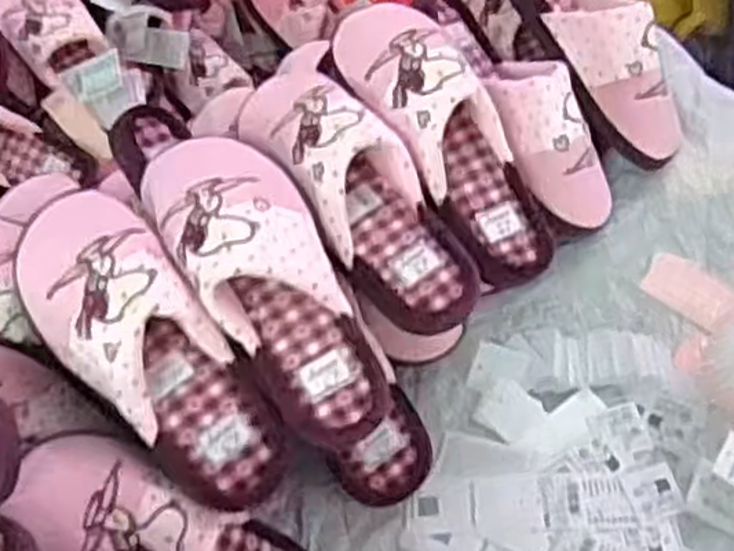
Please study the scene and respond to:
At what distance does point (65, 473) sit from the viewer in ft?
1.992

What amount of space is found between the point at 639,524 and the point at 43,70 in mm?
775

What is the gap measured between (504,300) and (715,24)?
66.4cm

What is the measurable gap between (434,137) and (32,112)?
1.909 feet

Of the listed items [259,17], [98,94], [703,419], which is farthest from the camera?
[259,17]

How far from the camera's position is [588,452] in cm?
73.6

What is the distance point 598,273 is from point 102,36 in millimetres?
646

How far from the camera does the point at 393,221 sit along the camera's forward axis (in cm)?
69.4

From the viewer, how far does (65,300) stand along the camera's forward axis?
0.611 metres

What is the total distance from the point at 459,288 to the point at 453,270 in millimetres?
14

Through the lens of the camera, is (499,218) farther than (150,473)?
Yes

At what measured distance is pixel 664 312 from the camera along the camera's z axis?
78.6cm

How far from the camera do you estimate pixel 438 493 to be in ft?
2.411

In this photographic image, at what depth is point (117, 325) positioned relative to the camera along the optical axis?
585mm

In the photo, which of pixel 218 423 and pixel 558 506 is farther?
pixel 558 506

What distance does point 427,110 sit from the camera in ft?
2.191

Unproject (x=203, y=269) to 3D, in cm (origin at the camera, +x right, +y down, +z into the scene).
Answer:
(-10.4, -0.4, 59.8)

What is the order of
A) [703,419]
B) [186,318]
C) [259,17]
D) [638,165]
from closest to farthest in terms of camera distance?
[186,318], [703,419], [638,165], [259,17]

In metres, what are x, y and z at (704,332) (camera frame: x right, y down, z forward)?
(0.272, 0.046, 0.763)

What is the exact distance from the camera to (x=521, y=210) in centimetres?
71.6

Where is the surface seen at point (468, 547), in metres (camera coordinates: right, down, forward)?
(0.077, 0.204, 0.711)

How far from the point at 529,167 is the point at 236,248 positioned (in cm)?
26.3

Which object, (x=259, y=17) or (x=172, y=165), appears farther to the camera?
(x=259, y=17)
